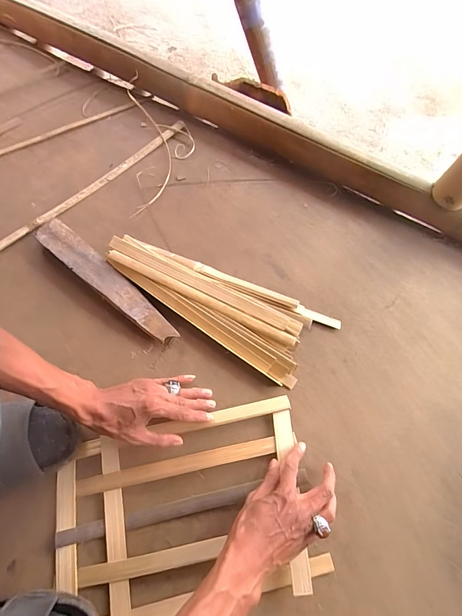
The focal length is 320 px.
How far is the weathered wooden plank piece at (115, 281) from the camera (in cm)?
57.1
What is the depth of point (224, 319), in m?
0.54
